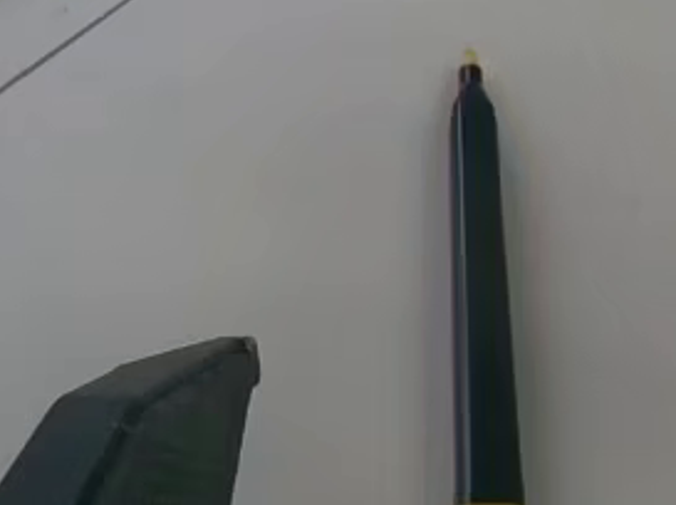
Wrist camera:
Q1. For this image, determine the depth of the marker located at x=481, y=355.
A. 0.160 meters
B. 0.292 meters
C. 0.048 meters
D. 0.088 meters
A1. A.

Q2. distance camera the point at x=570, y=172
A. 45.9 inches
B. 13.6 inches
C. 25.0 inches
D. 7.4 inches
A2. D.

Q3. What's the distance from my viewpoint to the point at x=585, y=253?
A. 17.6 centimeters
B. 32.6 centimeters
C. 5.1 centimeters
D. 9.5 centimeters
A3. A.

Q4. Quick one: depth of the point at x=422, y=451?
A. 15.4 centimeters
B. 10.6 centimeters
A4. A.

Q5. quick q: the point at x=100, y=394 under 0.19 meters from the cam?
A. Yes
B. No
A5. A.

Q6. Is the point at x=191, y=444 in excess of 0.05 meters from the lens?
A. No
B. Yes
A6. B.

